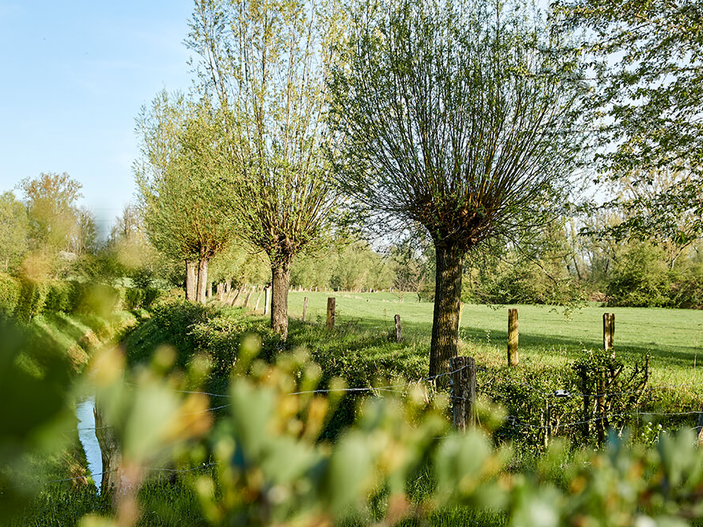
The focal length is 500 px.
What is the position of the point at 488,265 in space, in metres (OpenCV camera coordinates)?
(2.76, 0.05, 10.14)

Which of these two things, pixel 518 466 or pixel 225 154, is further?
pixel 225 154

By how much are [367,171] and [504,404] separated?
478 cm

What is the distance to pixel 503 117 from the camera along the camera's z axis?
8527 millimetres

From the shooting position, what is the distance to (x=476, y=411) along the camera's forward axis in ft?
21.3

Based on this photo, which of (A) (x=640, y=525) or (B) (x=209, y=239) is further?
(B) (x=209, y=239)

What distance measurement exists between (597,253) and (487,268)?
43881mm

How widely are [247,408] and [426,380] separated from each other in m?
6.89

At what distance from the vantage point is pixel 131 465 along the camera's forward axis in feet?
1.22

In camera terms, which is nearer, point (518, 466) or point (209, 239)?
point (518, 466)

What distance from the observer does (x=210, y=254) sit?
27951 mm

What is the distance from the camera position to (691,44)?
10891 mm

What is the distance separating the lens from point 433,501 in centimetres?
59

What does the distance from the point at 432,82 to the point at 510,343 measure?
7644mm

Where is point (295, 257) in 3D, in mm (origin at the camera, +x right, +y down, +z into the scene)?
(-1662, -183, 14619)

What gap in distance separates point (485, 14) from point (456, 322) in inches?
209

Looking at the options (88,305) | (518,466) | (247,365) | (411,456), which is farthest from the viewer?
(518,466)

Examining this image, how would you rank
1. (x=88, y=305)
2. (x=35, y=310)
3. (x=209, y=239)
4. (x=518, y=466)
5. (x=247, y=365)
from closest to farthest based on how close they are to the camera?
(x=247, y=365) → (x=88, y=305) → (x=518, y=466) → (x=35, y=310) → (x=209, y=239)

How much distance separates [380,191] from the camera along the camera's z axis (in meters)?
9.34

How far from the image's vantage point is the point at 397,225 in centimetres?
983

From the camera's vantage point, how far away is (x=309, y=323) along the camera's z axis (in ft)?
64.0

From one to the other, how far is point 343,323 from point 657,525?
1905cm

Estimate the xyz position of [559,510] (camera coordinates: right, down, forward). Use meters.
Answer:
(0.21, 0.25, 0.51)
